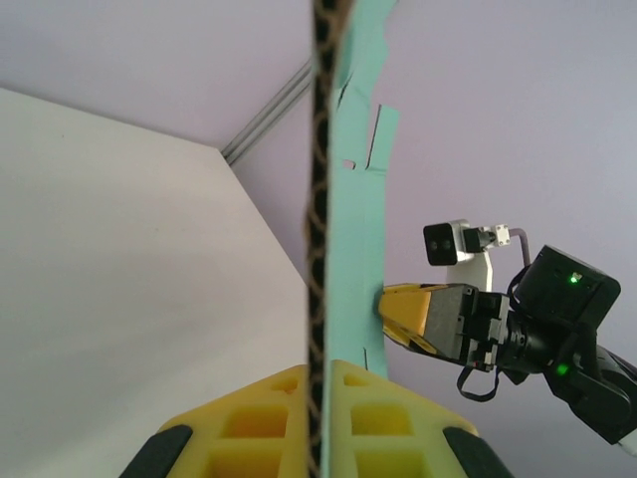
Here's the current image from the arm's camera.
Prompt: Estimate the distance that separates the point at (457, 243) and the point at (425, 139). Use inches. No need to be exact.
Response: Around 19 inches.

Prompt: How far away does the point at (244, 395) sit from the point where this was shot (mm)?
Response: Around 75 millimetres.

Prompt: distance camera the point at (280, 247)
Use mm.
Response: The depth is 838 millimetres.

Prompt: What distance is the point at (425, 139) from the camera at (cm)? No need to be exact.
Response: Maybe 77 centimetres.

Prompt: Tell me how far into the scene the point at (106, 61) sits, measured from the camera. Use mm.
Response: 556 millimetres or so.

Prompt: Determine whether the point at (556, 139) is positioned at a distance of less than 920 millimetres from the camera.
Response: yes

